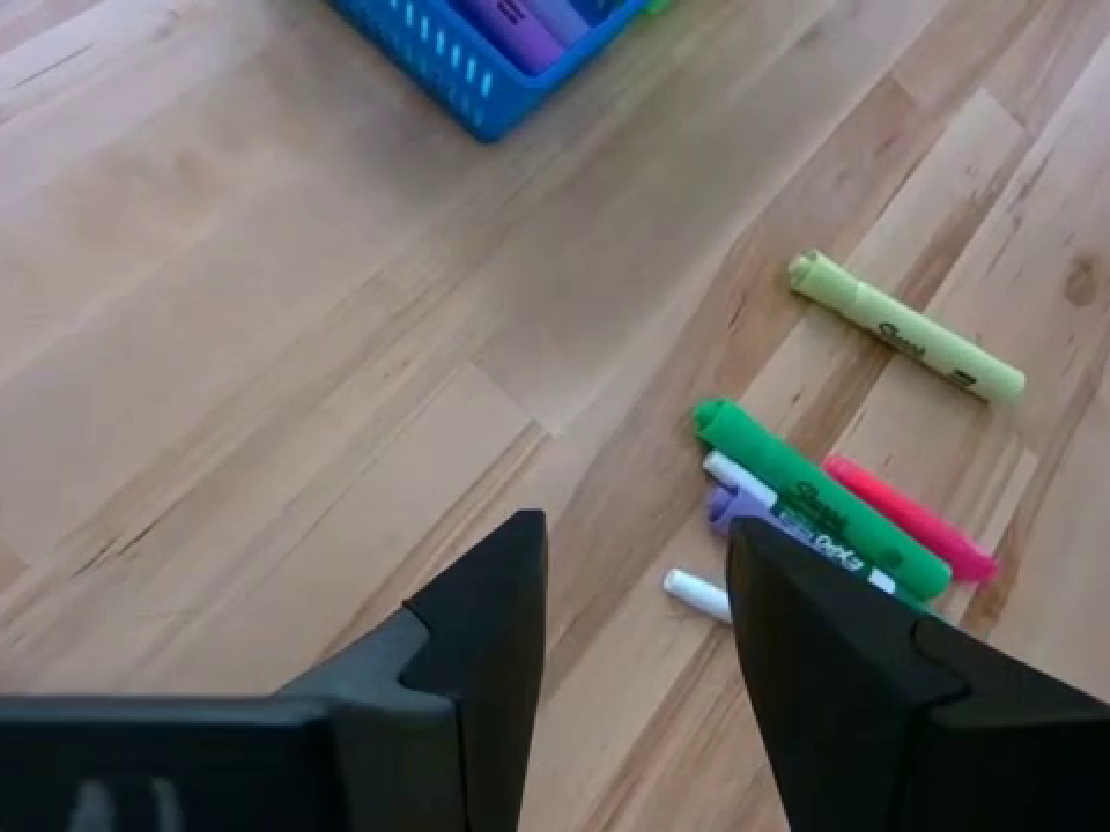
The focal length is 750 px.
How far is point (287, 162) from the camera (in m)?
0.269
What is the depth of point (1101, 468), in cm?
36.4
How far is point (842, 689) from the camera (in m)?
0.072
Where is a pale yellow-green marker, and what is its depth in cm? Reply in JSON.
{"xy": [822, 280], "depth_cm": 32.1}
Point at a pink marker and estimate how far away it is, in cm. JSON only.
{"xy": [940, 539], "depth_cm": 30.9}
